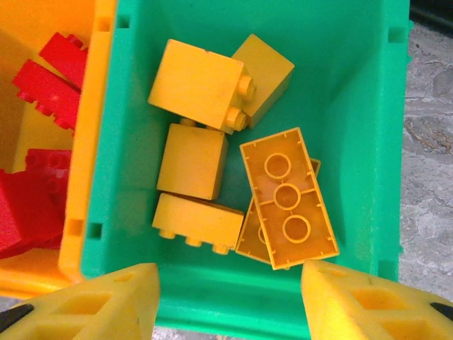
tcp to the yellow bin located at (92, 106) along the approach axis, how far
5.0 cm
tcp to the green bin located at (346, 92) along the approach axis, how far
8.0 cm
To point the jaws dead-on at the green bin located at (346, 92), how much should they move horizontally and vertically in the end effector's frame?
6.3 cm to the right / 4.7 cm up
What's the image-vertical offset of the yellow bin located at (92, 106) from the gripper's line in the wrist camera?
4.6 cm up
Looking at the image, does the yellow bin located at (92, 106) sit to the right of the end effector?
Nope
